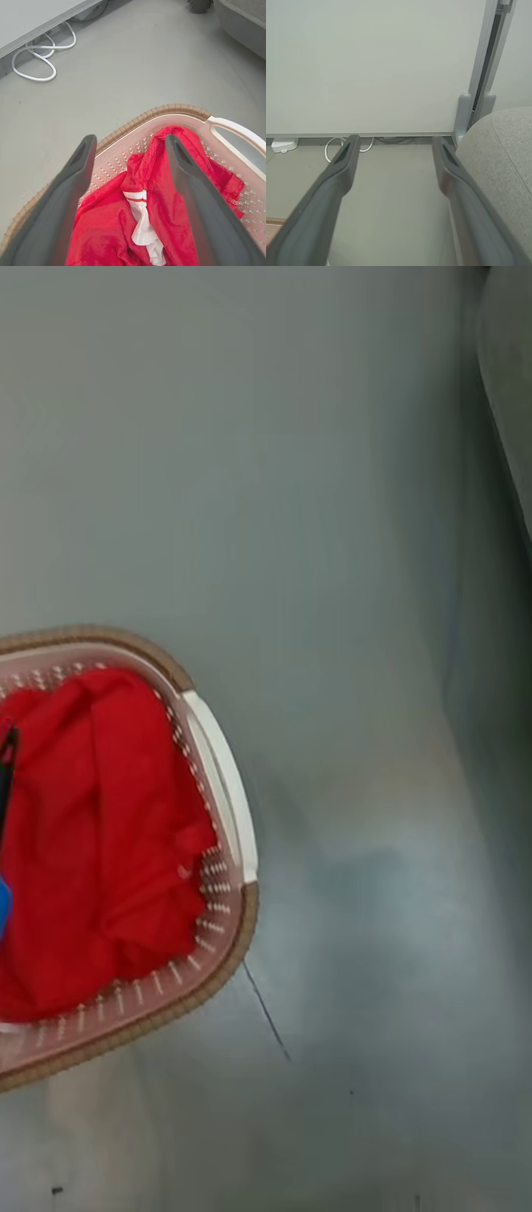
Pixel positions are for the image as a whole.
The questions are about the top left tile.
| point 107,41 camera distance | 50 cm. |
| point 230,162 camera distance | 23 cm. |
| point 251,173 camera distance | 21 cm. |
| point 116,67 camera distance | 46 cm. |
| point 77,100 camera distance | 43 cm. |
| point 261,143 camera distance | 18 cm. |
